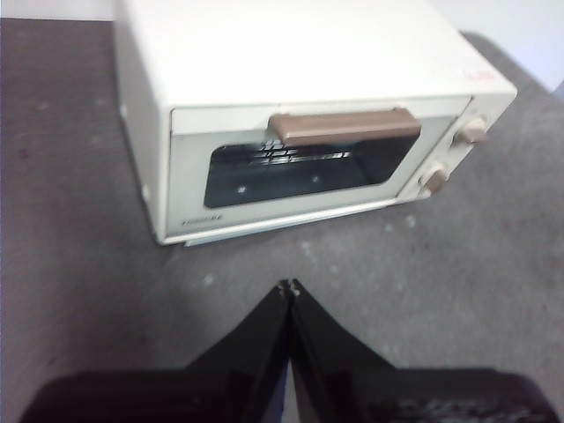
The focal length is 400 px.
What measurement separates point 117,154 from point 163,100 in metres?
0.257

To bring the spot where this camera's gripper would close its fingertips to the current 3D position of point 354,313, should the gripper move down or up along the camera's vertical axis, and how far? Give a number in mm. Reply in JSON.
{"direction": "down", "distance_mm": 82}

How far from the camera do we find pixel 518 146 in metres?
0.749

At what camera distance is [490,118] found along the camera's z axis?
1.428 ft

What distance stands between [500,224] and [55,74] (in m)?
0.666

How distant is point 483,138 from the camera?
1.423ft

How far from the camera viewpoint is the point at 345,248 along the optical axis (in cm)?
49.2

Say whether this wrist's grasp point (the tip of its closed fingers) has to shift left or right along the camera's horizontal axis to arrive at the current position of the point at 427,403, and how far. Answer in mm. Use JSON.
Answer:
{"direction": "right", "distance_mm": 17}

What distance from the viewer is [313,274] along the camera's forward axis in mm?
456

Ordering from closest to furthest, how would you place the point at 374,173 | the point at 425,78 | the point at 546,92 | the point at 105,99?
the point at 425,78
the point at 374,173
the point at 105,99
the point at 546,92

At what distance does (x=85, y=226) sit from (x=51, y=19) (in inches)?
15.90

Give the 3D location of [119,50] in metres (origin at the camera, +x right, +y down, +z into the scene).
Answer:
(-0.165, -0.158, 0.392)

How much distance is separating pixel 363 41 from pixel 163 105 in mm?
215

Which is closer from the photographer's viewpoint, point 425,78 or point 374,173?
point 425,78

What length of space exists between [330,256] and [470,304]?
0.180 metres

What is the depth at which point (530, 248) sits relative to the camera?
578 millimetres

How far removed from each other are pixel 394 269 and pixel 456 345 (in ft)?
0.349

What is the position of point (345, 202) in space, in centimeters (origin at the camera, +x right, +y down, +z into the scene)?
(6.8, -1.2, 48.1)

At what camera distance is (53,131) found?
0.490 metres

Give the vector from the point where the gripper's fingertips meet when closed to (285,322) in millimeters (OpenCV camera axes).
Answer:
(-2, 0, -16)

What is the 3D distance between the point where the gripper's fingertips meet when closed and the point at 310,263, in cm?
34.5

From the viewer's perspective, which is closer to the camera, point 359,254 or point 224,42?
point 224,42

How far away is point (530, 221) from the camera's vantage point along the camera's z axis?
2.024ft

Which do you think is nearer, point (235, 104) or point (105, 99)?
point (235, 104)

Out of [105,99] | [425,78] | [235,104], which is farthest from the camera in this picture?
[105,99]

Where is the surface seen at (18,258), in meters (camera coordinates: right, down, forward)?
(-0.258, 0.045, 0.384)

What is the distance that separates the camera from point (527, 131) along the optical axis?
79.3cm
